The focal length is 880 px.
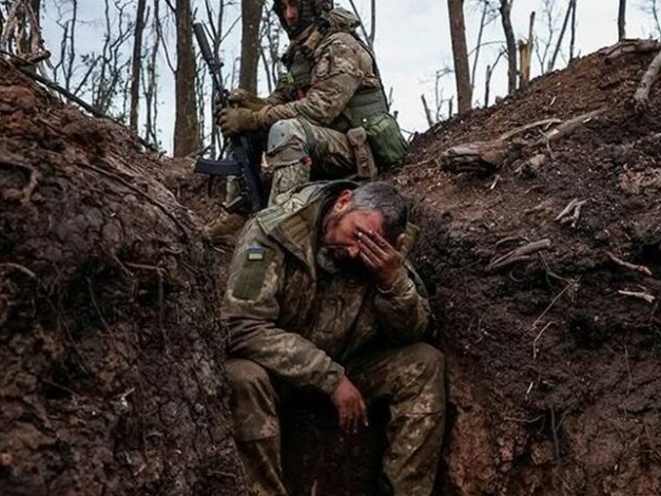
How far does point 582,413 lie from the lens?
4.13 meters

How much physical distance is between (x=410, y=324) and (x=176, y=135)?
24.6 ft

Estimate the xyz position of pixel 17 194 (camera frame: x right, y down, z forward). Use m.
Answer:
(-0.96, -0.16, 2.69)

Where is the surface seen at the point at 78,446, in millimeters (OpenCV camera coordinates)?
(-748, 590, 2611)

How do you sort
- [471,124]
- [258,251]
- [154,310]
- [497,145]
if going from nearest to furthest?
[154,310], [258,251], [497,145], [471,124]

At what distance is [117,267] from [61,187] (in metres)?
0.33

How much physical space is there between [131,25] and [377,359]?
873 inches

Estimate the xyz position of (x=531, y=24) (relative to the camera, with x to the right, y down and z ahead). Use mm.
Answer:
(3399, -3763, 14822)

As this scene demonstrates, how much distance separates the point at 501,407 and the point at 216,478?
5.40ft

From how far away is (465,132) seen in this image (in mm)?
7080

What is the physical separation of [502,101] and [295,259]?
363 centimetres

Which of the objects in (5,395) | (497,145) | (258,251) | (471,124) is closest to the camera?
(5,395)

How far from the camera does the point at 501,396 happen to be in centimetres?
433

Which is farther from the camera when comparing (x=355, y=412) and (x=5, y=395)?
(x=355, y=412)

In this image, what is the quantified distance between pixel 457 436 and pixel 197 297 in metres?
1.70

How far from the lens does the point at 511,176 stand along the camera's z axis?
18.1ft

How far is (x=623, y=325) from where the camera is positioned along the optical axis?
4.26 meters

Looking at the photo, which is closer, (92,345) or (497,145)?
(92,345)

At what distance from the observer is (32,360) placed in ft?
8.59

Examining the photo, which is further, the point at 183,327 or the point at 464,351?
the point at 464,351

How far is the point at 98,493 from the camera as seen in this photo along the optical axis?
8.58 feet

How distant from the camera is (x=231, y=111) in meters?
6.42

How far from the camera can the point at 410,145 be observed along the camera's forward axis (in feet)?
24.9
